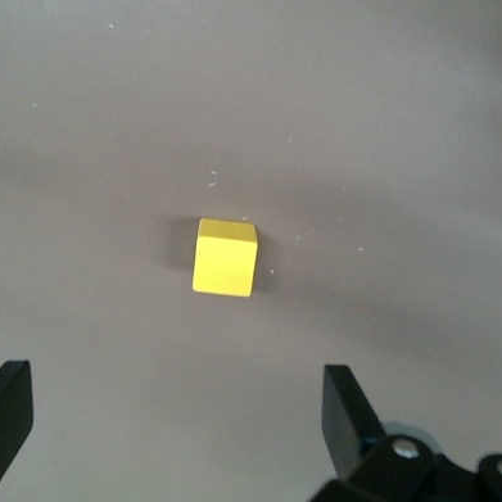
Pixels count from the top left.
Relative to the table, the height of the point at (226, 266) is fifty-one millimetres.
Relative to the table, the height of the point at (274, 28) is zero millimetres.
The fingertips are two hundred eighty-six millimetres off the table.
